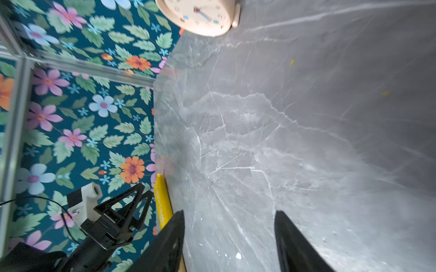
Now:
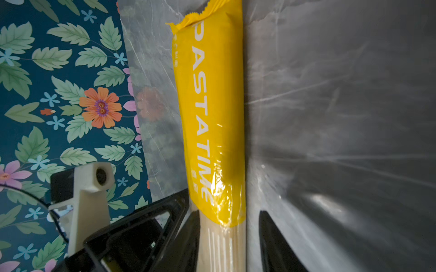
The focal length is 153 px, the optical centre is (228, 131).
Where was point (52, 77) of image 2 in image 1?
[110, 151]
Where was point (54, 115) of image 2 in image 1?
[105, 175]
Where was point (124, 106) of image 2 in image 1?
[146, 168]
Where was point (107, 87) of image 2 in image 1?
[138, 156]
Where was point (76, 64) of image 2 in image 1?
[124, 143]
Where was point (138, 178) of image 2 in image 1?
[147, 224]
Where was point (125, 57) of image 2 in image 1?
[151, 137]
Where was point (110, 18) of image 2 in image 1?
[147, 117]
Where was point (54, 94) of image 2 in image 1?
[108, 161]
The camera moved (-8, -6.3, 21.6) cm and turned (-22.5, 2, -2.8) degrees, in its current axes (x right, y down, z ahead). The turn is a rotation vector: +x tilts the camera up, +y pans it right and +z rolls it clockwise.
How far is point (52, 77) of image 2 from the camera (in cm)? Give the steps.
In image 1: (110, 151)
Lens distortion: small
Corrected for the turn = (110, 151) rotated by (22.5, -2, 2.8) degrees = (97, 83)
Parallax in x = 97 - 52 = 45 px
Pixels from centre = 97 - 228 = -131 px
Depth = (focal length * move right - pixels from centre * move ahead) / parallax = (153 * (-8) - (-131) * 21.6) / 45 = (-1224 - (-2829.6)) / 45 = 1605.6 / 45 = 35.7 cm
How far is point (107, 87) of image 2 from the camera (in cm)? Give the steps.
In image 1: (138, 156)
Lens distortion: small
Corrected for the turn = (138, 156) rotated by (22.5, -2, 2.8) degrees = (129, 90)
Parallax in x = 129 - 107 = 22 px
Pixels from centre = 129 - 228 = -99 px
Depth = (focal length * move right - pixels from centre * move ahead) / parallax = (153 * (-8) - (-99) * 21.6) / 22 = (-1224 - (-2138.4)) / 22 = 914.4 / 22 = 41.6 cm
